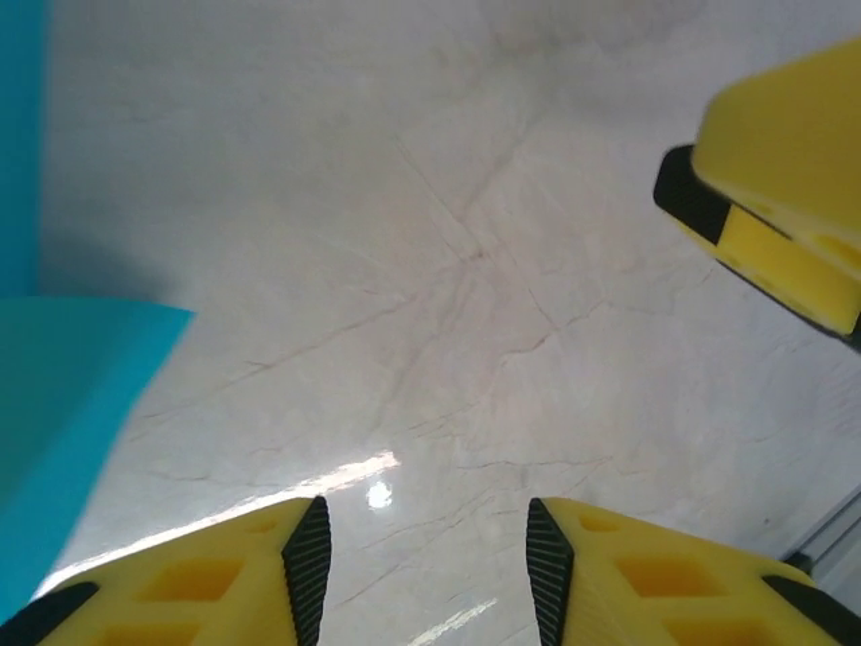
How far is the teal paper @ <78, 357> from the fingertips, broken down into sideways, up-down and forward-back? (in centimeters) 9.4 to the left, then 0.3 up, then 5.5 forward
